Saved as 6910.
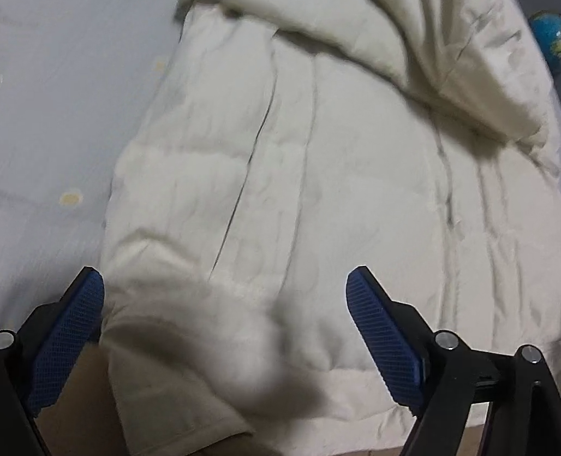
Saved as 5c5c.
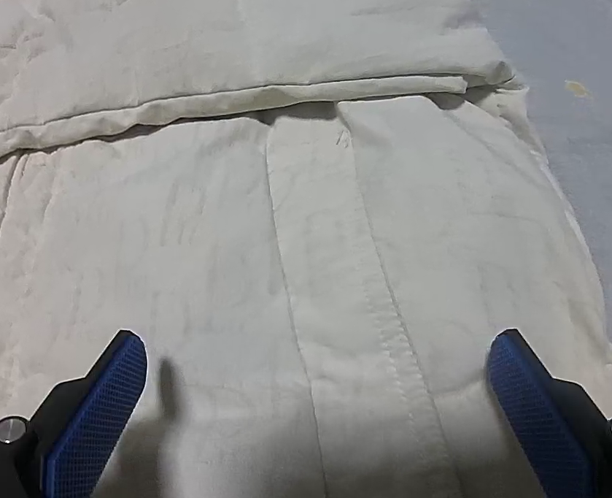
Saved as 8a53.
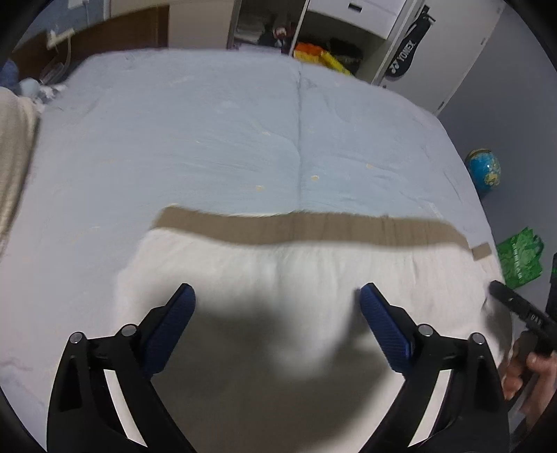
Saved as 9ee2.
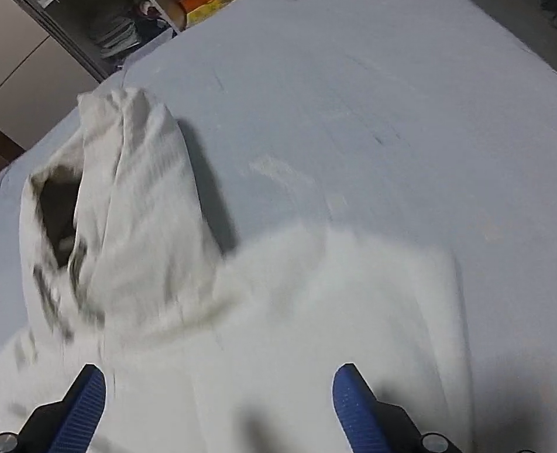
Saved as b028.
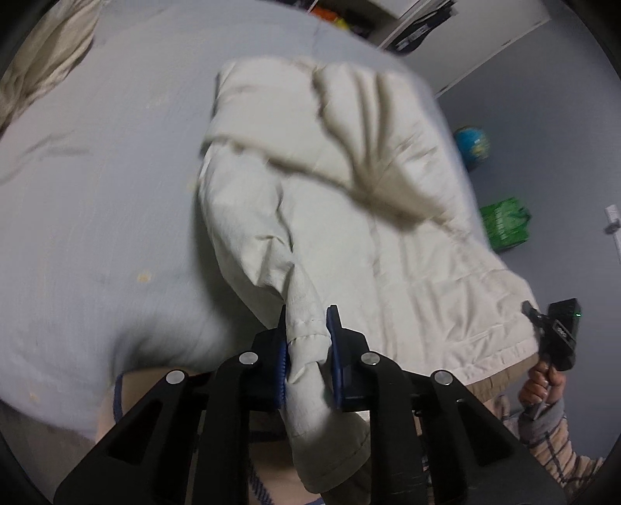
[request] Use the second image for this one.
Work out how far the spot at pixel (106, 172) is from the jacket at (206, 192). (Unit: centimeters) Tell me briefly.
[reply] roughly 5.7 cm
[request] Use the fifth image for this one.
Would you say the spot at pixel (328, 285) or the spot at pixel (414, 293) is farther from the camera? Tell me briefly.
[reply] I'd go with the spot at pixel (414, 293).
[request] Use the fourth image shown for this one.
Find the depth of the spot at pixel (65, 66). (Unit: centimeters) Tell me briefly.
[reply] About 117.8 cm.
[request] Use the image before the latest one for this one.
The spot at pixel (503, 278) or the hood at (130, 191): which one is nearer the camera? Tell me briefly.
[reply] The spot at pixel (503, 278) is closer to the camera.
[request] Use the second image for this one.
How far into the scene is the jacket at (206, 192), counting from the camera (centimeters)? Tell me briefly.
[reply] Looks like 17.1 cm.
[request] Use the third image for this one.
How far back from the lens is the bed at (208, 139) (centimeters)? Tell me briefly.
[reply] Looks like 32.0 cm.
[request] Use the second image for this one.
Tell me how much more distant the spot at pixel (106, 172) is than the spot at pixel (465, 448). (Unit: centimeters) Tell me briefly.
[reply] 8.0 cm farther.
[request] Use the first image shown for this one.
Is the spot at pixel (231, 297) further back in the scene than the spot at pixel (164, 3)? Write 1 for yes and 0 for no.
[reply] 0
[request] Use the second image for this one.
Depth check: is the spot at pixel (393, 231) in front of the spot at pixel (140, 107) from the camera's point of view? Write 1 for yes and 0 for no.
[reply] 1
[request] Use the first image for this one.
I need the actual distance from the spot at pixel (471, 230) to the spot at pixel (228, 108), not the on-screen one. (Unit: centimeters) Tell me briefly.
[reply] Roughly 23.3 cm.
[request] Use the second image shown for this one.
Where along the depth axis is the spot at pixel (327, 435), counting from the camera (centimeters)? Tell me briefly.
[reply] 11.7 cm.
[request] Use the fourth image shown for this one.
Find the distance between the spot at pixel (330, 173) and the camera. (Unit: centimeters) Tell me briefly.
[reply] Estimated at 30.6 cm.
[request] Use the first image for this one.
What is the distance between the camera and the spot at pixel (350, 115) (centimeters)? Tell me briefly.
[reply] It's roughly 23.2 cm from the lens.
